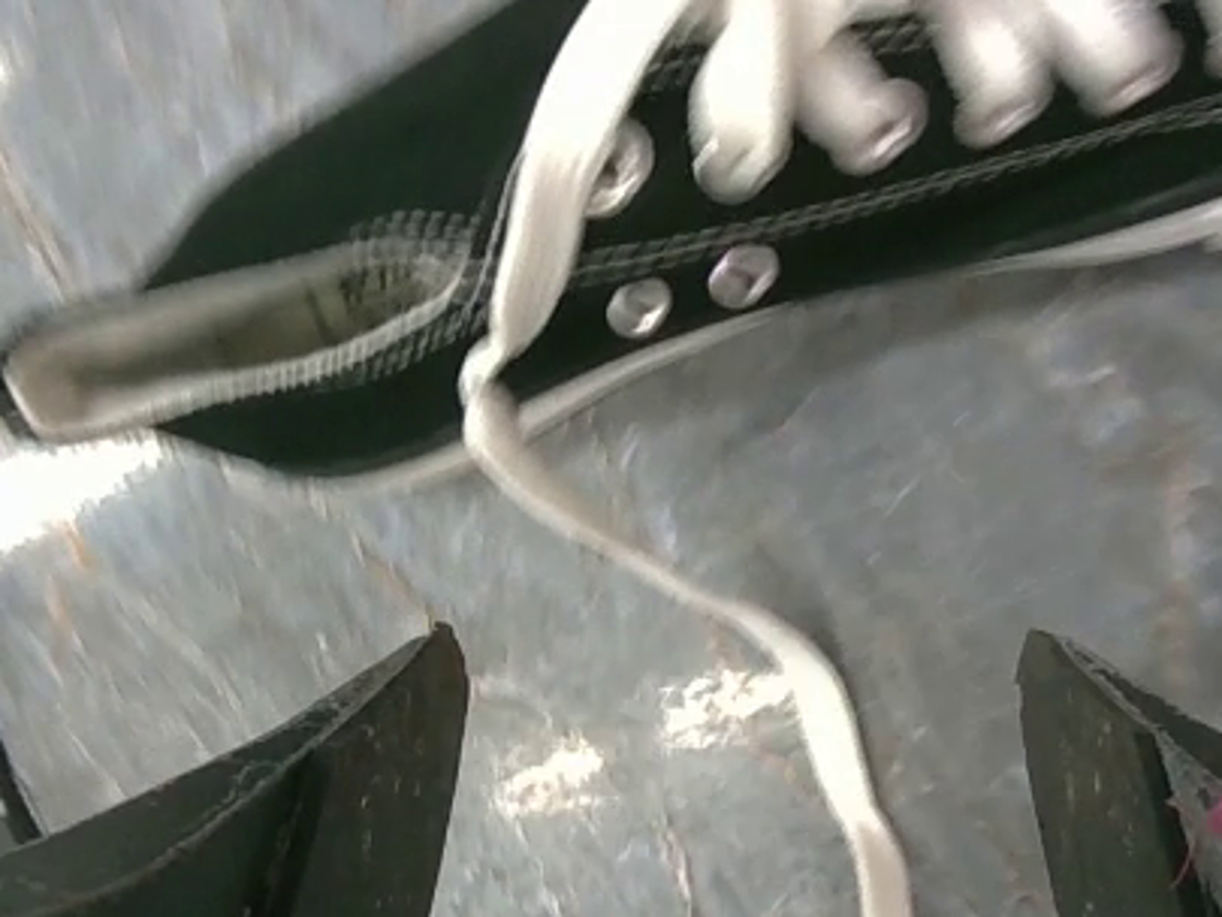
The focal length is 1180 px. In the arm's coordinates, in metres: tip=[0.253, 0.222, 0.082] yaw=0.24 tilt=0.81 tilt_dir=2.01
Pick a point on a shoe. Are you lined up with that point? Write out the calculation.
Shoe: pixel (1111, 22)
Going straight down, the gripper lands at: (820, 592)
Gap right in the image: about 0.045 m
Gap up in the image: about 0.080 m
Image right, in the arm's axes = (cos(yaw), sin(yaw)) = (cos(0.24), sin(0.24)) = (0.971, 0.238)
Image up, in the arm's axes = (-sin(yaw), cos(yaw)) = (-0.238, 0.971)
Move = gap right * image right + gap up * image up = 0.045 * (0.971, 0.238) + 0.080 * (-0.238, 0.971) = (0.025, 0.088) m
Target = tip + move = (0.253, 0.222) + (0.025, 0.088) = (0.278, 0.310) m
Length of the move = sqrt(0.025^2 + 0.088^2) = 0.091 m
Lined up (within 0.02 m)? 0.091 >= 0.02, so no
